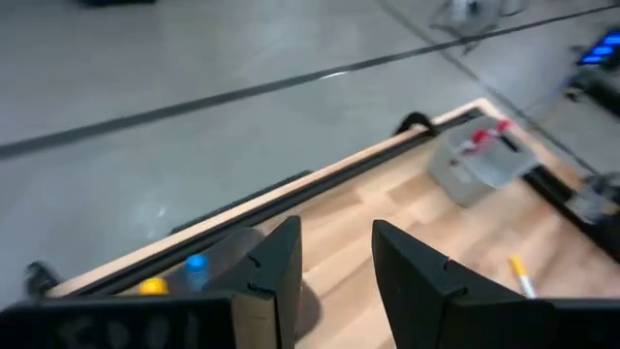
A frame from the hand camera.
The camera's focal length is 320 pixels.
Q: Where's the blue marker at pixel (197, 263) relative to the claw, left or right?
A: Left.
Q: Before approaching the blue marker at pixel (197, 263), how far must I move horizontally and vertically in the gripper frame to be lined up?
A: Left 11.7 cm, down 11.7 cm.
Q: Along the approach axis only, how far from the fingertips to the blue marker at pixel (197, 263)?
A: 14.7 cm.
